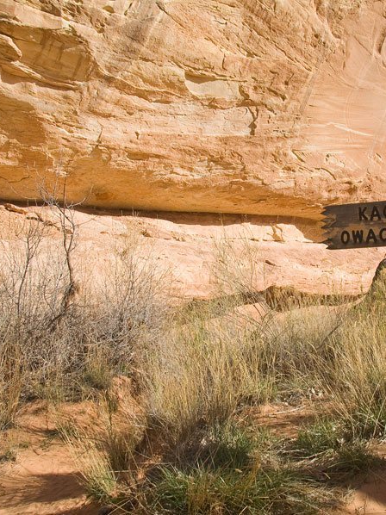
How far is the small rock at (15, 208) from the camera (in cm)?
822.7
